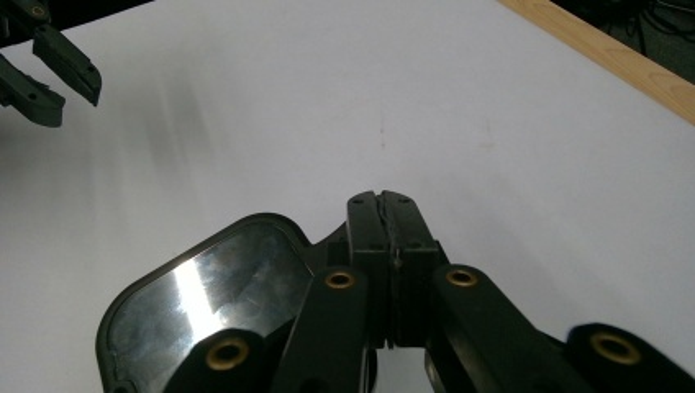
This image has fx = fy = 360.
Input: What depth would a depth sensor at the camera report for point (594, 31)?
Output: 33.5 cm
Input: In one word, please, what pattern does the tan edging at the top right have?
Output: Woodgrain
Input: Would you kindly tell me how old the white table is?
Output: I can't tell the table's age from this photo.
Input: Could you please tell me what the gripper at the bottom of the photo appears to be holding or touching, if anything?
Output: A shiny, dark-rimmed object
Input: Determine whether the spot at pixel (204, 308) or point (28, 115) is closer to the camera.
Output: The spot at pixel (204, 308)
Input: Tell me the distance from the viewpoint to point (399, 146).
Output: 25.5 cm
